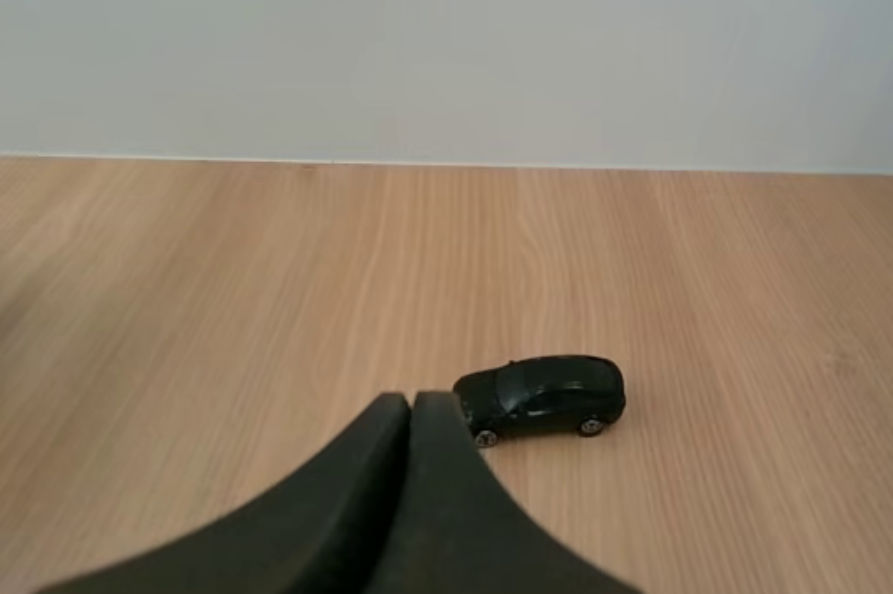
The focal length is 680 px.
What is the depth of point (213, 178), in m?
0.415
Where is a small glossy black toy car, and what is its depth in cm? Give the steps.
Location: (552, 392)
Opposite edges: (535, 359), (543, 429)
Apparent size = sqrt((543 - 535)^2 + (429 - 359)^2) = 70 px
True size ≈ 2.6 cm
Distance = focal length * true size / apparent size = 680 * 2.6 / 70 = 25.3 cm
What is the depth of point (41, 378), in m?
0.285
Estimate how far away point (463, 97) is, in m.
0.403
